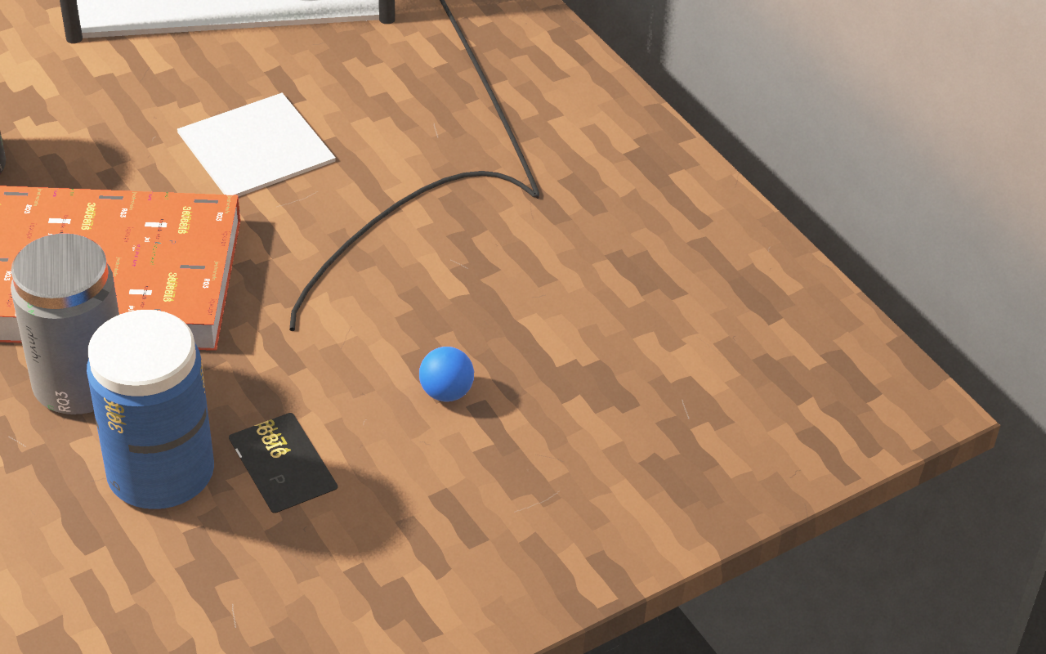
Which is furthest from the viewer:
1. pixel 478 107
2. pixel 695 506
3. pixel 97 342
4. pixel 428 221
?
pixel 478 107

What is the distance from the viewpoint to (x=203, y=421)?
1.437m

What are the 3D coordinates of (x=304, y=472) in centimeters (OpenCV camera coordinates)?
(-16.4, 10.9, 149.5)

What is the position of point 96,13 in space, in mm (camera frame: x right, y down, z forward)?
(-402, -296, 1876)

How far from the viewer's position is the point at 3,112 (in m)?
1.780

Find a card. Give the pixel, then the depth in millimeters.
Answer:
[283,463], 1500 millimeters

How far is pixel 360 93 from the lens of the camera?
181.3 cm

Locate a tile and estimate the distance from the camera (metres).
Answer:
(256,145), 1.751 metres

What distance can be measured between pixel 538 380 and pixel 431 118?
1.093ft

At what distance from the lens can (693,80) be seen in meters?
1.943

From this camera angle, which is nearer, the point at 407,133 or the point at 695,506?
the point at 695,506

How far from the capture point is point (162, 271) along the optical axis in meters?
1.601

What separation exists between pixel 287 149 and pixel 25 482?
16.37 inches

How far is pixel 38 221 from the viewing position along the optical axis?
64.45 inches

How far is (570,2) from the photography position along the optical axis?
210.3 cm

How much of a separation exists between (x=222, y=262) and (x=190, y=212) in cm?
6.8

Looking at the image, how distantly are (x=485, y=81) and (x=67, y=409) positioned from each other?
0.524 metres

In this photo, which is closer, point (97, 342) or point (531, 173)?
point (97, 342)

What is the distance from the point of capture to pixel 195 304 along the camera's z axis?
1575 millimetres
